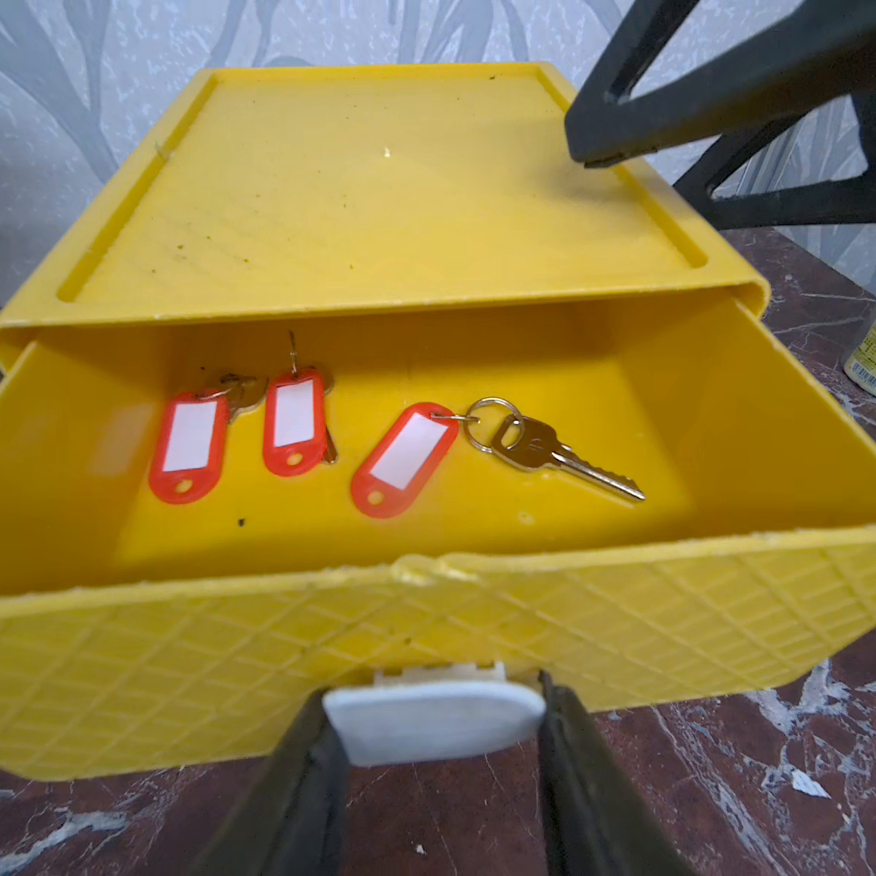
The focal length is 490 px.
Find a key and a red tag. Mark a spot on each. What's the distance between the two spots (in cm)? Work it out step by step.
Key: pixel (539, 451), depth ≈ 17.0 cm
Red tag: pixel (393, 476), depth ≈ 16.5 cm
Offset in the image plane ≈ 5.0 cm
Depth offset = 17.0 − 16.5 = 0.5 cm
Straight-line distance = √(offset in the image plane² + depth offset²) = √(5.0² + 0.5²) = 5.0 cm
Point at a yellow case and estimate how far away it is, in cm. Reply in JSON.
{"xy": [76, 628], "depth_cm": 7.2}
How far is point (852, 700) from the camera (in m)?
0.272
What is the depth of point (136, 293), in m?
0.124
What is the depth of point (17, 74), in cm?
42.8
